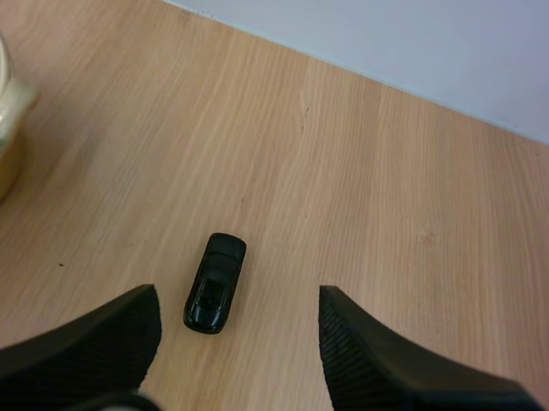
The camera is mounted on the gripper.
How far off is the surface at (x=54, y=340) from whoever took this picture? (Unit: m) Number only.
0.077
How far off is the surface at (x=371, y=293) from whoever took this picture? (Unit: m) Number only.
0.257
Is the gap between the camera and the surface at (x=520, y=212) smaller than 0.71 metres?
yep
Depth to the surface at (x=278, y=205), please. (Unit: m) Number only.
0.268
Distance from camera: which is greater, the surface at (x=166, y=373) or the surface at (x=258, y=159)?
surface at (x=258, y=159)
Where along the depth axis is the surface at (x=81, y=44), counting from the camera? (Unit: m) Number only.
0.285
